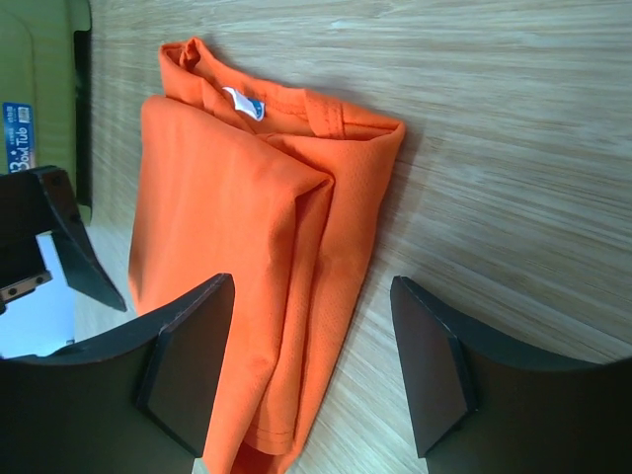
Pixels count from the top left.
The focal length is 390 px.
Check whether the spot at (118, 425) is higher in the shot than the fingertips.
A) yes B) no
B)
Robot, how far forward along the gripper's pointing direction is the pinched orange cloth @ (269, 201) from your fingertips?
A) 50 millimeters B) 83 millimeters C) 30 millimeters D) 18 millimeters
C)
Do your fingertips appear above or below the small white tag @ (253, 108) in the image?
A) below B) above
A)
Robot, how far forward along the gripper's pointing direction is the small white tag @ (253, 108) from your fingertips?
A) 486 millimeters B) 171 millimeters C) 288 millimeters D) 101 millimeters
D)
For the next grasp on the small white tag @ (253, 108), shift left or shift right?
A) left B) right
A)
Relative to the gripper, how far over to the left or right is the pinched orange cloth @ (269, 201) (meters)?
left 0.017 meters
